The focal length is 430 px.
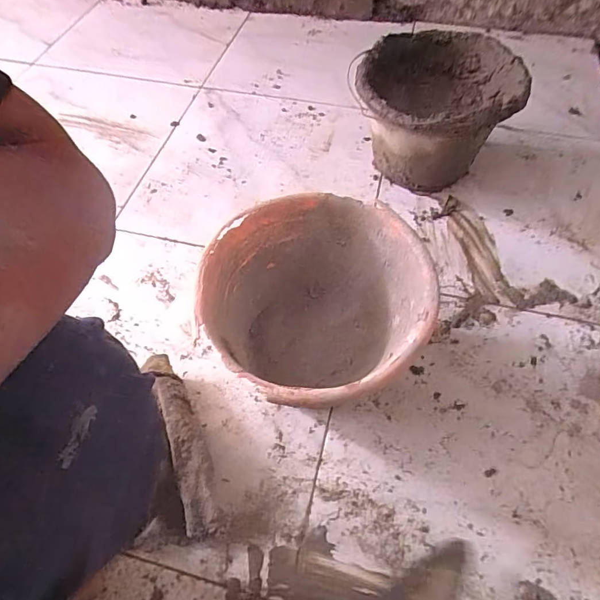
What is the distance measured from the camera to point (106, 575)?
1.396 ft

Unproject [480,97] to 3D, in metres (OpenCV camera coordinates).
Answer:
(0.281, -0.316, 0.671)

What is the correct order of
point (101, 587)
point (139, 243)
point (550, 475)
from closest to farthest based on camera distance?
point (101, 587), point (550, 475), point (139, 243)

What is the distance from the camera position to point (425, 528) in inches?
17.56

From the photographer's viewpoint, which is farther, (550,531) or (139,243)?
(139,243)

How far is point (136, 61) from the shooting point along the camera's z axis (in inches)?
38.18

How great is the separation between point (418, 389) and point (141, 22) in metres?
1.113

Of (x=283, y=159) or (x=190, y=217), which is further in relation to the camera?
(x=283, y=159)

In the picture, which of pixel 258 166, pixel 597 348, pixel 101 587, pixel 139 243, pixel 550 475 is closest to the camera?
pixel 101 587

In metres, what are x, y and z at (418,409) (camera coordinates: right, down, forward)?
(0.143, 0.132, 0.517)

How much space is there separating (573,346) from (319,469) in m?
0.366

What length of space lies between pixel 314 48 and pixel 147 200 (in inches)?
20.85

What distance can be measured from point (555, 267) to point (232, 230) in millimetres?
474

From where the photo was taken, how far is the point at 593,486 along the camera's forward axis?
0.466 metres

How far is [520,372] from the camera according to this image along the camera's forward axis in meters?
0.540

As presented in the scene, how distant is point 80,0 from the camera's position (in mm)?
1116

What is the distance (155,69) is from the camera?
0.933 meters

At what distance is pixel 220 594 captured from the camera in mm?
416

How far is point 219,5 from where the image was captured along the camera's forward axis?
105.4 centimetres

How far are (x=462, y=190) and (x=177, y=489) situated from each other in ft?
1.967

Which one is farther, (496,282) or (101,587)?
(496,282)

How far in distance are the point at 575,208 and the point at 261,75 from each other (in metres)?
0.640

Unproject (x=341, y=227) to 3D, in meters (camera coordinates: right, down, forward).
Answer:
(0.049, -0.087, 0.512)
